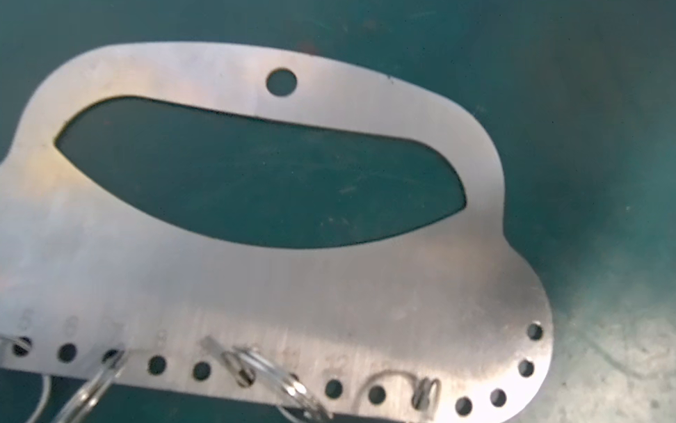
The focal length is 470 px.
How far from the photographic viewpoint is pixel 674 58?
0.13 m

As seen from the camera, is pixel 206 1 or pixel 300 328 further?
pixel 206 1

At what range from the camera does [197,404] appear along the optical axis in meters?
0.11

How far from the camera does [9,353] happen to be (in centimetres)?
11.4

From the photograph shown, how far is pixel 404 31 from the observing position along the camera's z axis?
130 mm

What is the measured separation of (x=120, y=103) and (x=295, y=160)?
4.7cm

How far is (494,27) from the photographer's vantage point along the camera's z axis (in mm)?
129

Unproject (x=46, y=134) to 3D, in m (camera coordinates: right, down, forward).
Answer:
(-0.071, -0.018, 0.125)

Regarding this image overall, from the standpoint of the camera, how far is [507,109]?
12.4 centimetres

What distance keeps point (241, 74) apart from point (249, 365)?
2.71 inches

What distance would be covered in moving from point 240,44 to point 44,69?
49mm

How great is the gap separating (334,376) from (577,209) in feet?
0.24

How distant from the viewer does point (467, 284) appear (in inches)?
4.48

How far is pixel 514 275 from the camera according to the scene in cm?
11.4

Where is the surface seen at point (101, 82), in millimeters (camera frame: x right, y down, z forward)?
(-59, -31, 128)

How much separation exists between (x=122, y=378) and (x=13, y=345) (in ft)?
0.08

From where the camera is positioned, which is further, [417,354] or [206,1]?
[206,1]

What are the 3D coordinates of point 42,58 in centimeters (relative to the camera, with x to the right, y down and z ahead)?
(-7.5, -3.7, 13.0)

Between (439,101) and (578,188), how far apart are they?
4.4 centimetres

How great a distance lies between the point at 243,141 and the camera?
4.87 inches
